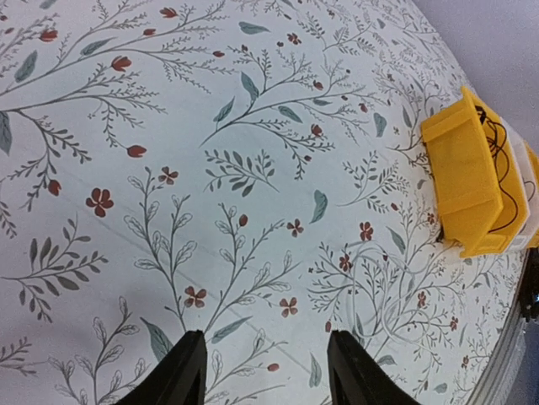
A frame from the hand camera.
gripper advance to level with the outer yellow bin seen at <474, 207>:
14.6 cm
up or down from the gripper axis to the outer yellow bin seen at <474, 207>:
down
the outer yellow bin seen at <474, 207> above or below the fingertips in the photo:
above
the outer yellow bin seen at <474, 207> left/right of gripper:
right
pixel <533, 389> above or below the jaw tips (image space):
below
